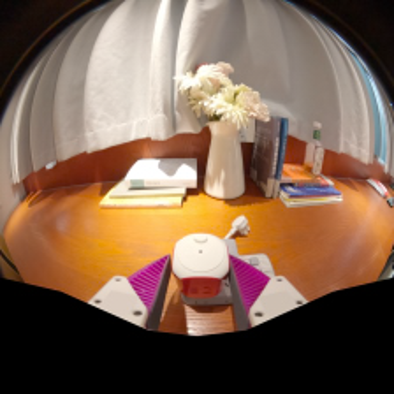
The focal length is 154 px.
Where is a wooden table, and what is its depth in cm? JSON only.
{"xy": [89, 238], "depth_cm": 31.0}
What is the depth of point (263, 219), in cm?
35.4
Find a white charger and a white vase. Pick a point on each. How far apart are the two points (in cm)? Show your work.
White charger: at (201, 252), depth: about 14.9 cm
White vase: at (224, 162), depth: about 39.8 cm
Difference in the image plane: about 16.1 cm
Depth difference = 39.8 - 14.9 = 24.9 cm
Distance = sqrt(difference in the image plane^2 + depth difference^2) = sqrt(16.1^2 + 24.9^2) = 29.7 cm
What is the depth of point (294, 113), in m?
0.45
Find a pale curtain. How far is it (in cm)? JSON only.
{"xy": [106, 89], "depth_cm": 31.9}
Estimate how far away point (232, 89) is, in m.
0.29
